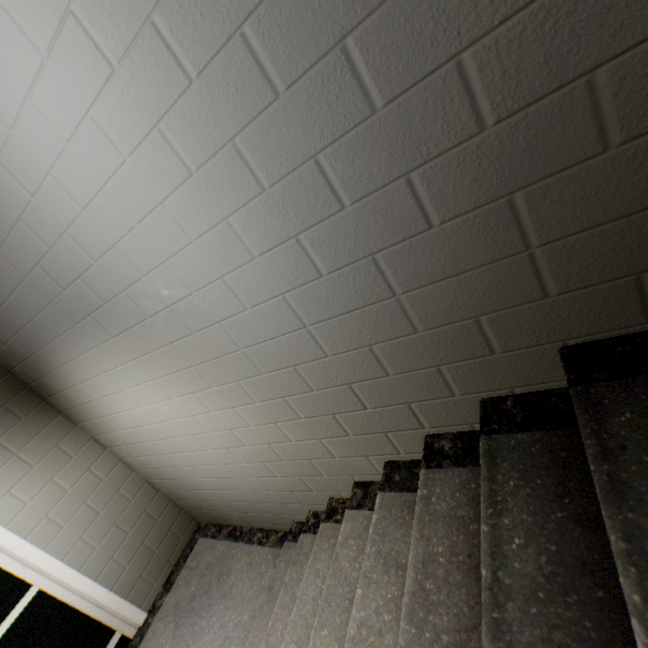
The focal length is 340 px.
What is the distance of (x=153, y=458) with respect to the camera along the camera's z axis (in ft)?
9.57

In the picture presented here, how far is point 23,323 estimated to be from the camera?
7.17 feet

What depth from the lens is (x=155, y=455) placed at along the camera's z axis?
2.86 meters

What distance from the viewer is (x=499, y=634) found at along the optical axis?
78 centimetres

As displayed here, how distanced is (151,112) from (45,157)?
58 cm

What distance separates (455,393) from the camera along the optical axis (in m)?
1.33

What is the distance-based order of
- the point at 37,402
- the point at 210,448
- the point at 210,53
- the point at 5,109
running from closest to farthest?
1. the point at 210,53
2. the point at 5,109
3. the point at 210,448
4. the point at 37,402

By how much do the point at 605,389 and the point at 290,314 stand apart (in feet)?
3.30

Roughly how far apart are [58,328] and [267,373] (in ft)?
4.62

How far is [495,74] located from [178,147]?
0.90m

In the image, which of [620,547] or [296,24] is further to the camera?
[296,24]

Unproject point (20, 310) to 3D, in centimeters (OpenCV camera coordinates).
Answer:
(-184, -8, 209)

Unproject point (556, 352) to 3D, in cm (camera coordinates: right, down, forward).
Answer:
(73, 9, 108)

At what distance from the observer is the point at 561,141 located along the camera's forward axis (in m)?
0.76

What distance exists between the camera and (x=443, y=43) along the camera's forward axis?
2.37 ft

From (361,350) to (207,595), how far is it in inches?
111

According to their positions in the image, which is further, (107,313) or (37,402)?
(37,402)

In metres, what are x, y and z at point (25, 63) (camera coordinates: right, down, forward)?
(-0.94, -0.82, 1.07)

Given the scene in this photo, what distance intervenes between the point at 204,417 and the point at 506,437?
67.1 inches

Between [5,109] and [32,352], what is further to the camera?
[32,352]

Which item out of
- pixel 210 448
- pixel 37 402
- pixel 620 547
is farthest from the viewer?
pixel 37 402

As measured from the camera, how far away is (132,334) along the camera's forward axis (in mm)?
1834

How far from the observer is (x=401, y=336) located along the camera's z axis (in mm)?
1244
